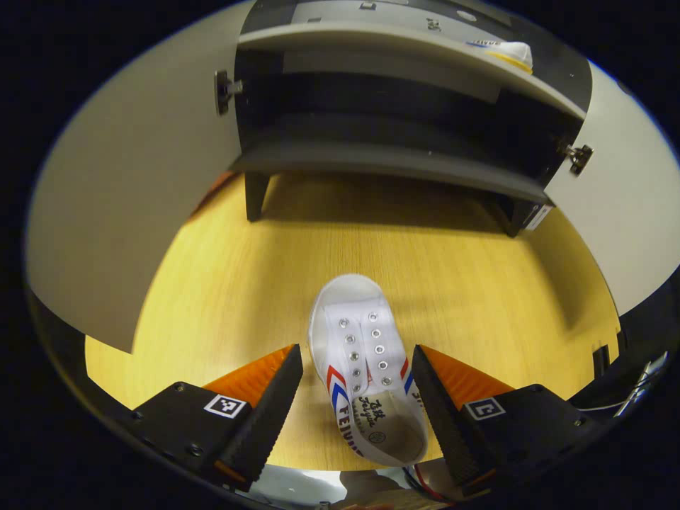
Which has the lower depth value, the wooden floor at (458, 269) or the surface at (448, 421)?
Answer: The surface at (448, 421) is closest.
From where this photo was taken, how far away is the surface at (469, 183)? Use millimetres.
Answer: 226 mm or so.
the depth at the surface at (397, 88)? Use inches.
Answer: It's 12.4 in away.
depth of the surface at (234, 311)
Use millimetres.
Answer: The depth is 245 mm.
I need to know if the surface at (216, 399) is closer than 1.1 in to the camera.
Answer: No
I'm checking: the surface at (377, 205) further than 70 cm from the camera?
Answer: No
